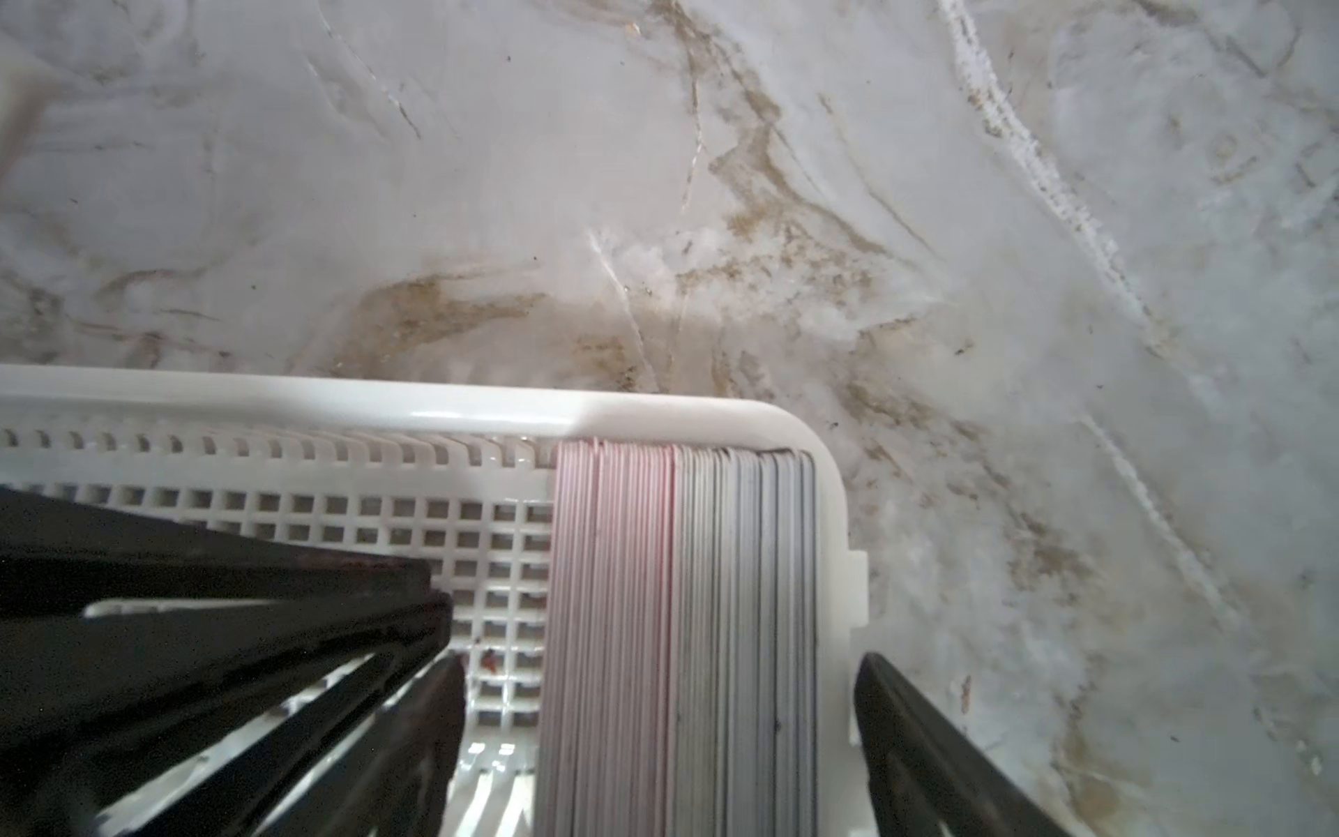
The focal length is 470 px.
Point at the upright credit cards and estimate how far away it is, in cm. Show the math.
Location: (615, 615)
Endpoints: (545, 638), (816, 639)
Span in pixels = sqrt((816 - 545)^2 + (639 - 638)^2) = 271 px
Actual span: about 4.5 cm
Depth = focal length * actual span / span in pixels = 470 * 4.5 / 271 = 7.8 cm
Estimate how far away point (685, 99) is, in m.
0.151
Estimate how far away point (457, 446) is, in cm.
13.6
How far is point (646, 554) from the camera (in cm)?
8.0
